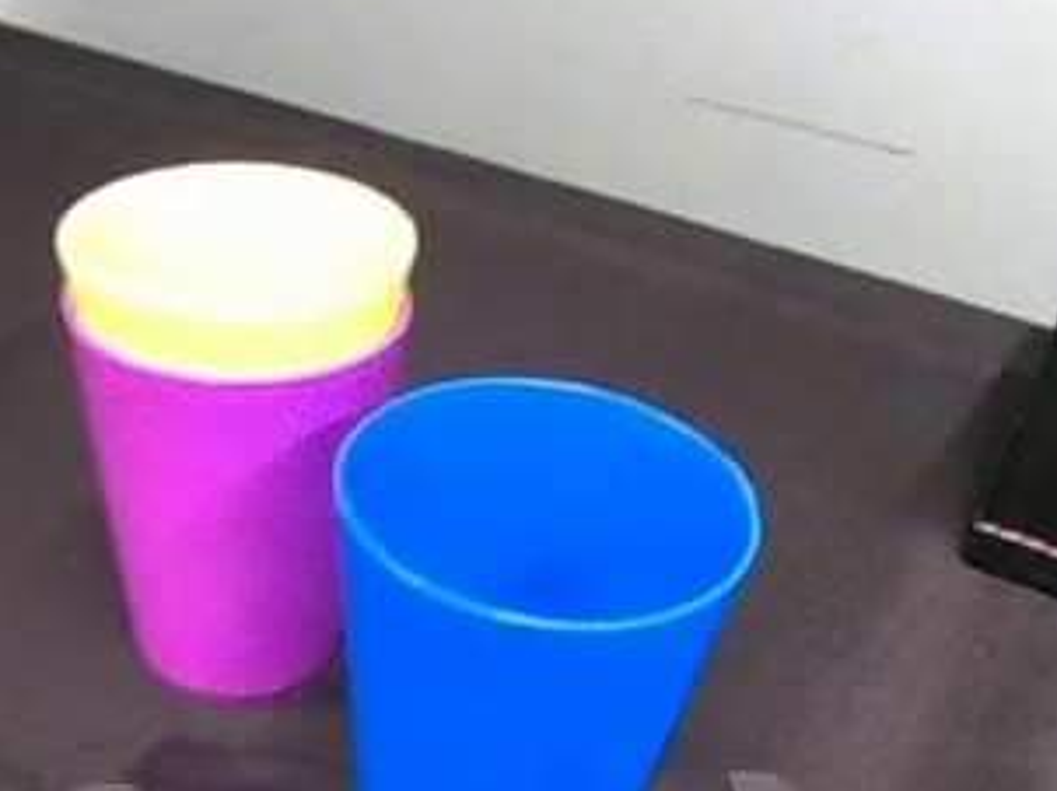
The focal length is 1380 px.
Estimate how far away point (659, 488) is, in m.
0.23
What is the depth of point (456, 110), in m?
0.83
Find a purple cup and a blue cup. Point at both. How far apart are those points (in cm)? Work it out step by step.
Purple cup: pixel (208, 463), depth ≈ 23.8 cm
Blue cup: pixel (551, 537), depth ≈ 24.6 cm
Gap in the image plane ≈ 6.2 cm
Depth gap = 24.6 - 23.8 = 0.8 cm
Straight-line distance = √(gap in the image plane² + depth gap²) = √(6.2² + 0.8²) = 6.3 cm
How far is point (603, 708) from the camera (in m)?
0.19
